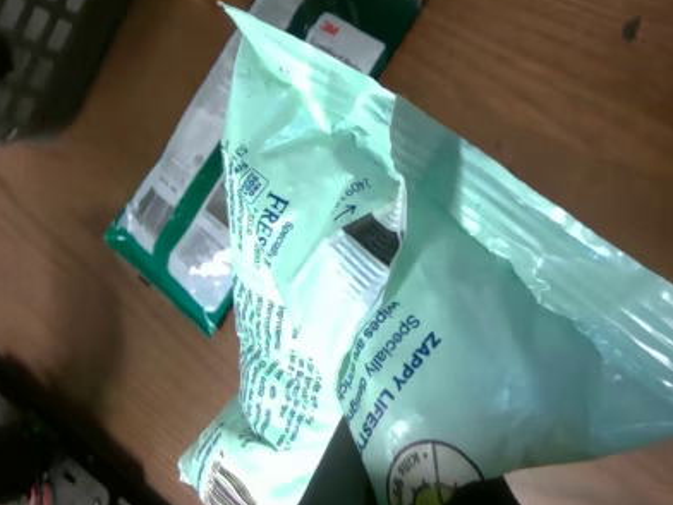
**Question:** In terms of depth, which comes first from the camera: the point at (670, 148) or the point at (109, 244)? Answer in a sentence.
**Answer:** Of the point at (670, 148) and the point at (109, 244), the shallower in depth is the point at (670, 148).

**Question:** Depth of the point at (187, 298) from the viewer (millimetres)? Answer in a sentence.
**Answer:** The camera sees the point at (187, 298) at a depth of 464 mm.

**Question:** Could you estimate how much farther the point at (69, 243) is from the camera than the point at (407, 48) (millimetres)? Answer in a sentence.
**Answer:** Taking the point at (407, 48) as the reference, the point at (69, 243) is farther away by 149 mm.

